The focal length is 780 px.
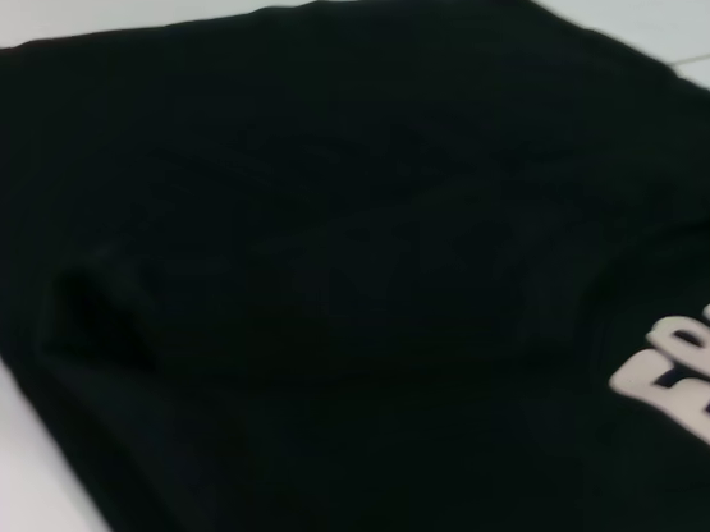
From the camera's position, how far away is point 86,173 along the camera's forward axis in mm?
349

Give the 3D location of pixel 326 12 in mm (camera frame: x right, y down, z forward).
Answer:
(-20, -181, 558)

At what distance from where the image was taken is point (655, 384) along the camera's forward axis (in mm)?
291

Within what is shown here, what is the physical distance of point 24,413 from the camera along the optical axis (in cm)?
24.3

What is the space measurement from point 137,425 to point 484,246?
176mm

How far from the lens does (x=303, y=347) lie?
0.278m

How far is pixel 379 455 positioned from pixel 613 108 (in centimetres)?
33.0

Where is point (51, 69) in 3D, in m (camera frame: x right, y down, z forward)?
(-0.165, -0.107, 0.424)

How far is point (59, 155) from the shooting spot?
35.8cm

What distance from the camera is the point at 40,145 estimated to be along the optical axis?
362 millimetres

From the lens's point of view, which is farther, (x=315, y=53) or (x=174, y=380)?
(x=315, y=53)

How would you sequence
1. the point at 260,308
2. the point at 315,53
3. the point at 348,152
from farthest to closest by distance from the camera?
the point at 315,53 > the point at 348,152 > the point at 260,308

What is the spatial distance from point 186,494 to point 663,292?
0.736ft

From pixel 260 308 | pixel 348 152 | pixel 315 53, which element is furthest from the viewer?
pixel 315 53

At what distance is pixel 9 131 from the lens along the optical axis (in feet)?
1.208

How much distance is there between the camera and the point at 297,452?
239mm

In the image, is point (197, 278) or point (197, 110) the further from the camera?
point (197, 110)

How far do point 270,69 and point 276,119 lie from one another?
6.2 centimetres

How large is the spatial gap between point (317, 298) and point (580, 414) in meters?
0.102

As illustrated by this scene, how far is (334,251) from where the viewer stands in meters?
0.324

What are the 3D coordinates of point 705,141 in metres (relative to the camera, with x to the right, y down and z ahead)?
(0.205, -0.073, 0.469)

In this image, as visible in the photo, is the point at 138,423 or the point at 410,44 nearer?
the point at 138,423

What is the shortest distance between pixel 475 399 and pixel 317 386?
0.054m
